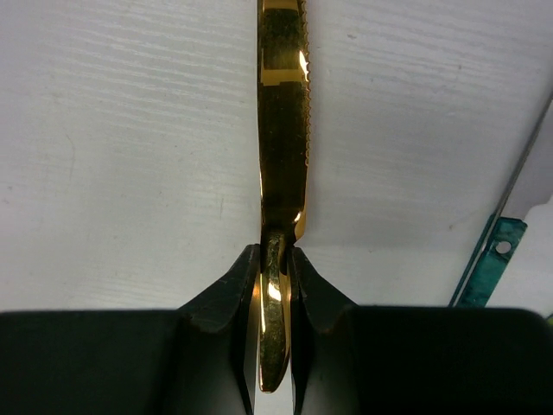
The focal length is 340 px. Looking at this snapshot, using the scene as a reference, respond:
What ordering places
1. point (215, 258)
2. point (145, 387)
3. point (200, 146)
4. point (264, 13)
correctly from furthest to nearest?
1. point (215, 258)
2. point (200, 146)
3. point (264, 13)
4. point (145, 387)

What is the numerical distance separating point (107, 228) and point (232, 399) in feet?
0.395

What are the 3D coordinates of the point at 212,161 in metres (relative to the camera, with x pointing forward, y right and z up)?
(0.143, -0.025, 0.019)

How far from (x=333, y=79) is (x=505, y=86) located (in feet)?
0.204

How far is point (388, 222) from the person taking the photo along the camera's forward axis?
150 millimetres

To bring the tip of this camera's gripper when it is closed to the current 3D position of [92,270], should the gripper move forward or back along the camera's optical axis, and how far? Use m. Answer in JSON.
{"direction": "forward", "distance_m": 0.025}

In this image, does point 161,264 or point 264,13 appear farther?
point 161,264

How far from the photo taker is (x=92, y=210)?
15.8 cm

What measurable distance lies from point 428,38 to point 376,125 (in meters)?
0.034

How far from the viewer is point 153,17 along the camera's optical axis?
0.393 feet

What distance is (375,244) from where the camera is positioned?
6.13 inches

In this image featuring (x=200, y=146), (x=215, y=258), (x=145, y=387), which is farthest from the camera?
(x=215, y=258)

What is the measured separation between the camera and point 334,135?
0.441ft

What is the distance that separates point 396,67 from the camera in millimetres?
122

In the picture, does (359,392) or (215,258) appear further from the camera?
(215,258)

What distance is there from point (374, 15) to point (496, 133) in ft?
0.214

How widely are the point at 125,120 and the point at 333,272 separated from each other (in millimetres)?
115

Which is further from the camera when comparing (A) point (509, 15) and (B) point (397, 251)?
(B) point (397, 251)

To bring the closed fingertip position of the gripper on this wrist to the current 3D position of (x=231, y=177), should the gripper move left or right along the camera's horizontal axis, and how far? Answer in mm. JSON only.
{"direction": "left", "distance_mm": 18}

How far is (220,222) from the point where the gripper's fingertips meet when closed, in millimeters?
28

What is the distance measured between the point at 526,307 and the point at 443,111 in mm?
112

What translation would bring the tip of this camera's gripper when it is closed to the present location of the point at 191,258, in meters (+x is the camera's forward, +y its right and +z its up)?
(0.018, -0.040, -0.005)

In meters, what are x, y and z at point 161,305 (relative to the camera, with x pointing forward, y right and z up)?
(0.182, -0.060, -0.053)

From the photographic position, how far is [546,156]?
13.2 cm

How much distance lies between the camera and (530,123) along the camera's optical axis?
12.7 centimetres

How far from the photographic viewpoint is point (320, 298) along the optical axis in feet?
0.282

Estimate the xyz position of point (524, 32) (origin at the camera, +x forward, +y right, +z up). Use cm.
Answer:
(11.4, 8.5, 5.9)
